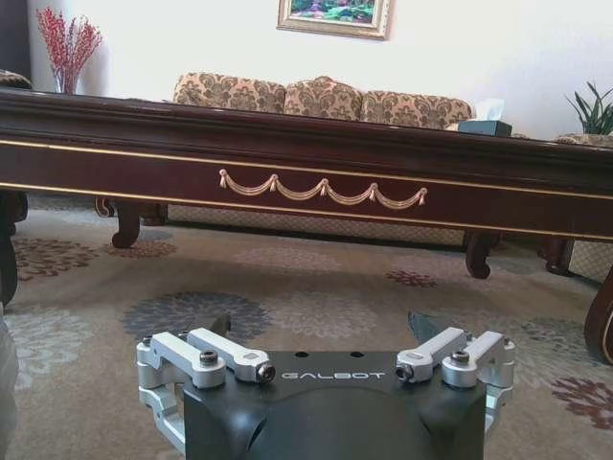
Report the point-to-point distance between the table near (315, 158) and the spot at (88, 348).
0.617 m.

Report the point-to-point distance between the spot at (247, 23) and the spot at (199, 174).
2.350 m.

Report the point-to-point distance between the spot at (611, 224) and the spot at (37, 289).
1.468 m.

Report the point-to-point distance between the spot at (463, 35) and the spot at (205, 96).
1.902 m.

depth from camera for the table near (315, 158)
0.798 m.

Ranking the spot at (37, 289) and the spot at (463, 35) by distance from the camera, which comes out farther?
The spot at (463, 35).

